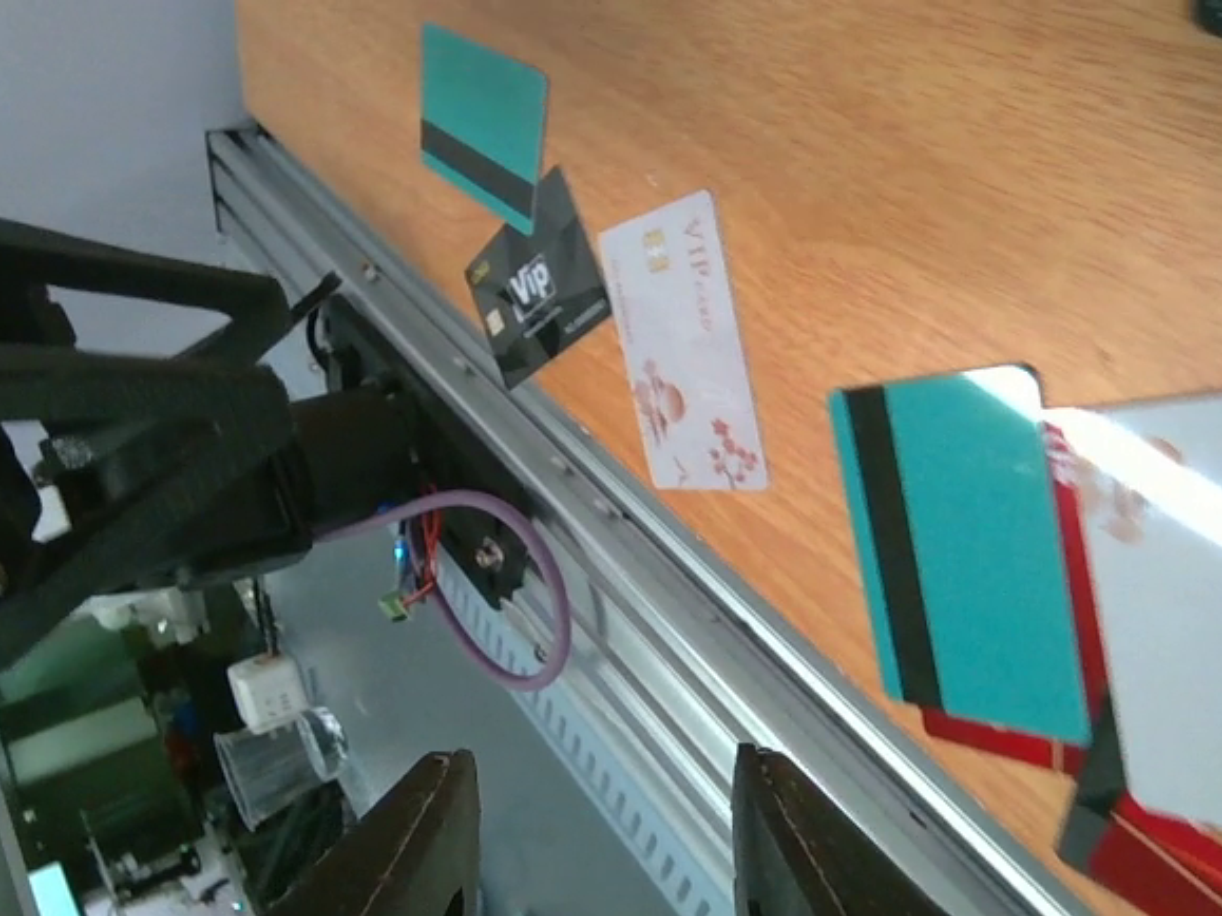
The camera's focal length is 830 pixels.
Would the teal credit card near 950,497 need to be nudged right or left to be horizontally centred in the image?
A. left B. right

A

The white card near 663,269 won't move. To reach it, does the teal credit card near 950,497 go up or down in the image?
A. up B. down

A

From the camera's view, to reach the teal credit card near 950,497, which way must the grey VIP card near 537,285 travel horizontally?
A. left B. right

B

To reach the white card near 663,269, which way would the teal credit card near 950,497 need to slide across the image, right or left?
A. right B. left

B

